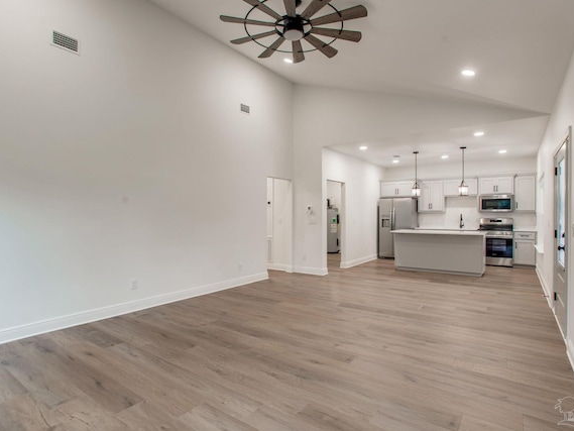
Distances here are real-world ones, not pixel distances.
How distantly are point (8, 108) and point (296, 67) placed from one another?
427cm

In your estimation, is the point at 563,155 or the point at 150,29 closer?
the point at 563,155

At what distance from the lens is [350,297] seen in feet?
16.9

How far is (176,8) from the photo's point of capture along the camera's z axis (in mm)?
4682

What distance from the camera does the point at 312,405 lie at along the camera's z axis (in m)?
2.25

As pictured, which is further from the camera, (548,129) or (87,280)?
(548,129)

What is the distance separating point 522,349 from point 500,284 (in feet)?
11.1

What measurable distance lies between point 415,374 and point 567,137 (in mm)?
2639

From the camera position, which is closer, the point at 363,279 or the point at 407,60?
the point at 407,60

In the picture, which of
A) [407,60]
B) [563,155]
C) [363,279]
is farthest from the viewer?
[363,279]

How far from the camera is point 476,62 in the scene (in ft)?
12.5

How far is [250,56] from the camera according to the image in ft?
19.8

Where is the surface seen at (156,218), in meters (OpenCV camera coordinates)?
(-1.82, 0.04, 4.68)

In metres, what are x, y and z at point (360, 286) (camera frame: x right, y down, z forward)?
(1.31, 1.26, 5.95)

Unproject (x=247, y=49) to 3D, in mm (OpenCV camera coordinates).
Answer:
(-676, -2846, 5745)

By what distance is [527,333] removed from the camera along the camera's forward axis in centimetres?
360

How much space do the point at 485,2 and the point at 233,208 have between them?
4.37 meters

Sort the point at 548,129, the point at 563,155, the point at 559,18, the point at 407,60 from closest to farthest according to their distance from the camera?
the point at 559,18
the point at 563,155
the point at 407,60
the point at 548,129

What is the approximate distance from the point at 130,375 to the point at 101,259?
1.91 meters

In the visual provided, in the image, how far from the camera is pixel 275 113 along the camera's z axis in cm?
681

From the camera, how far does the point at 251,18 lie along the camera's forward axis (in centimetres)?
456

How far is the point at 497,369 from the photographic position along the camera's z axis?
276 cm

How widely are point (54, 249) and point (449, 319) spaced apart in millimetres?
4640
